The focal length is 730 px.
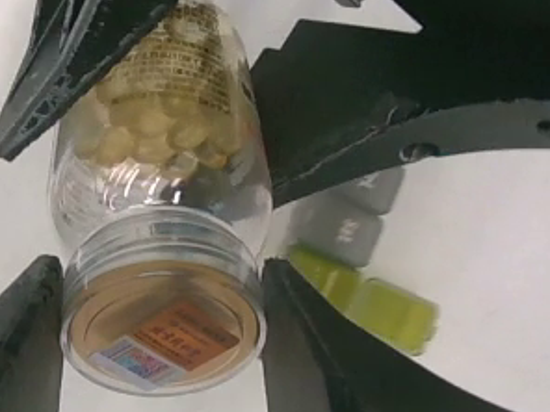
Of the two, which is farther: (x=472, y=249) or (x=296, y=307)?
(x=472, y=249)

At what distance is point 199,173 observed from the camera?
14.7 cm

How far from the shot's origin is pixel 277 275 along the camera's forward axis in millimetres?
136

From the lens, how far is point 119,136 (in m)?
0.15

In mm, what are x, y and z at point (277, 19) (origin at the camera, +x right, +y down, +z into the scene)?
(1, -95, 368)

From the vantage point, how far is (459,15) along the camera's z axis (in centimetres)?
15.6

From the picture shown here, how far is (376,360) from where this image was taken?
0.10 metres

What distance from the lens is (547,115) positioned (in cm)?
14.5

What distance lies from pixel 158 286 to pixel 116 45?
0.05 metres

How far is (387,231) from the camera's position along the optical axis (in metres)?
0.40

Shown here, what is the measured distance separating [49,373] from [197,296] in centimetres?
2.9

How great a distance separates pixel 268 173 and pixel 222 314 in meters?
0.05

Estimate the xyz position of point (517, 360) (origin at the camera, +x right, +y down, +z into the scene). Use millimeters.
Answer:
(135, 88, 433)

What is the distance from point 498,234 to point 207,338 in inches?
12.55

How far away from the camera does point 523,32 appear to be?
0.15m

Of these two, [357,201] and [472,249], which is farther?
[472,249]

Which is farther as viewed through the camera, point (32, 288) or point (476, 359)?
point (476, 359)

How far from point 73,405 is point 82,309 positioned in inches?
9.08

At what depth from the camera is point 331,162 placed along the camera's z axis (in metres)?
0.17

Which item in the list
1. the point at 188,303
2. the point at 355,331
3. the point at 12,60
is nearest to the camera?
the point at 355,331

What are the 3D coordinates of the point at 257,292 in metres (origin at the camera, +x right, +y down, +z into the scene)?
(-0.004, 0.016, 0.136)

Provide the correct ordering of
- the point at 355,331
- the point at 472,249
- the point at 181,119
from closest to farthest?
the point at 355,331 < the point at 181,119 < the point at 472,249

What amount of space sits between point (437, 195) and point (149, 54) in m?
0.28
